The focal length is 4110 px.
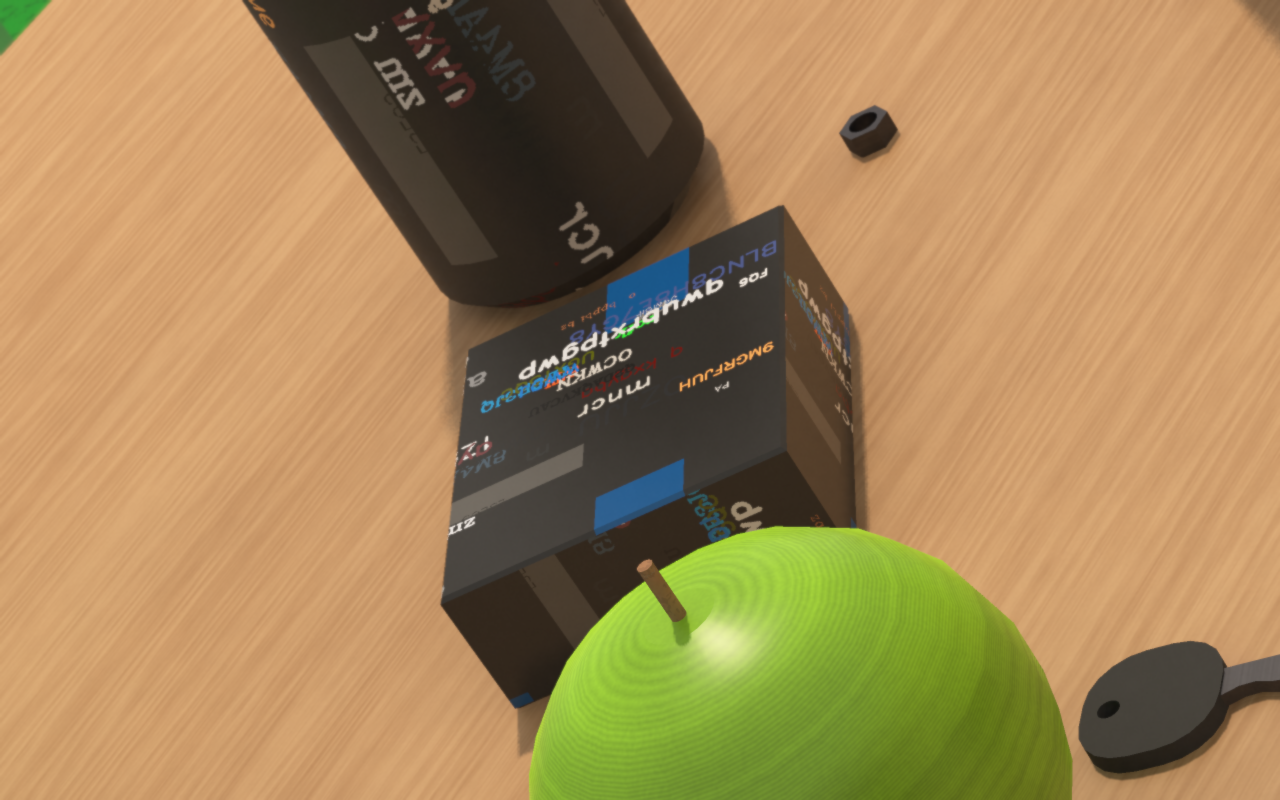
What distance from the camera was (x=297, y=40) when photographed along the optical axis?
2.713 ft

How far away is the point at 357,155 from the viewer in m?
0.848

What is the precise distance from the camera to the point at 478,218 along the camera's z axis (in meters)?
0.842

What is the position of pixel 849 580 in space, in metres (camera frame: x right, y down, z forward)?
(0.030, 0.026, 0.591)

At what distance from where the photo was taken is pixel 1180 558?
26.60 inches

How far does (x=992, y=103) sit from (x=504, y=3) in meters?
0.100

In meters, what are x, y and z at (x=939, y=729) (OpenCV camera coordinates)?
(0.042, 0.046, 0.579)

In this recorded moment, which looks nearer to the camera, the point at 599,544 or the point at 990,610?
the point at 990,610

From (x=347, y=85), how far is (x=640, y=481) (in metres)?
0.142

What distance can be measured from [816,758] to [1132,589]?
0.118 metres

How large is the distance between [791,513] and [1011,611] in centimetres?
4.9

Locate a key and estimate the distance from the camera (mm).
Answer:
(1165, 704), 642 mm

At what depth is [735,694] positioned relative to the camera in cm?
57.9

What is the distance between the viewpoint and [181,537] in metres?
0.863

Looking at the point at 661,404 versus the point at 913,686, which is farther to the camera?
the point at 661,404

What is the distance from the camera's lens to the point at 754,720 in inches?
22.70

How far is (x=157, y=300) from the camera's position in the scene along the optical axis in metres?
0.961

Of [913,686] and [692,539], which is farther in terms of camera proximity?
[692,539]
